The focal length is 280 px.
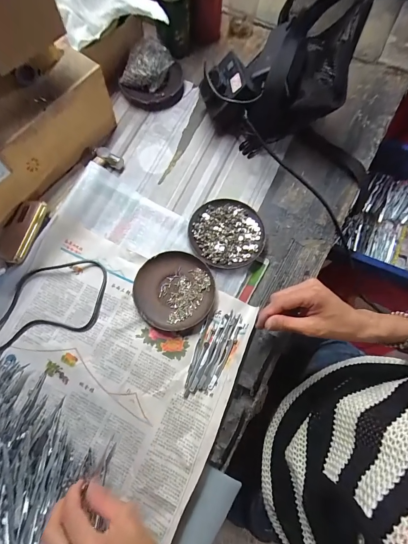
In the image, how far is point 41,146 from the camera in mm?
413

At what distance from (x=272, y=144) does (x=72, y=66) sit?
0.32 meters

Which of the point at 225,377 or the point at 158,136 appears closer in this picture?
the point at 225,377

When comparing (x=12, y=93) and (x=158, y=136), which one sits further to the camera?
(x=158, y=136)

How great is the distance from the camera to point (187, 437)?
1.113 ft

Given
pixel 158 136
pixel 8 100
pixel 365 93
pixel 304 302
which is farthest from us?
pixel 365 93

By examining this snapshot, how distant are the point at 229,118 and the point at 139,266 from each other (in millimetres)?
282

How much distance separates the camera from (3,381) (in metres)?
0.34

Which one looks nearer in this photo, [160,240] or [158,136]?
[160,240]

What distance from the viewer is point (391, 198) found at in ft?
2.15

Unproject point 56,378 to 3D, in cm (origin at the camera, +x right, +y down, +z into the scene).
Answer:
(-20.6, 15.0, 35.9)

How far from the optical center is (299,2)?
0.50 metres

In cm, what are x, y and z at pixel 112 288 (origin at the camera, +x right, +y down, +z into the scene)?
(-14.1, 2.7, 41.1)

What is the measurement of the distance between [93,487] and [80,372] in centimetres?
14.3

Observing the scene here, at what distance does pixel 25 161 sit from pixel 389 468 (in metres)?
0.57

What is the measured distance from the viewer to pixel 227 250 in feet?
1.39

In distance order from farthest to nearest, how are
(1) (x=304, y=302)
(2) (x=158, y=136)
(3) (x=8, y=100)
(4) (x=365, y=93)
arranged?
(4) (x=365, y=93), (2) (x=158, y=136), (3) (x=8, y=100), (1) (x=304, y=302)

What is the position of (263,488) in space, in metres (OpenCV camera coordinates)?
(0.087, 0.320, 0.383)

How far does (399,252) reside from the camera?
612mm

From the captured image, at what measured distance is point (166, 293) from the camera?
406mm

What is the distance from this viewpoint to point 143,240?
0.44m

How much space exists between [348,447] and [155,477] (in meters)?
0.23

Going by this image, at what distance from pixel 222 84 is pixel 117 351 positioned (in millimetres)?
434
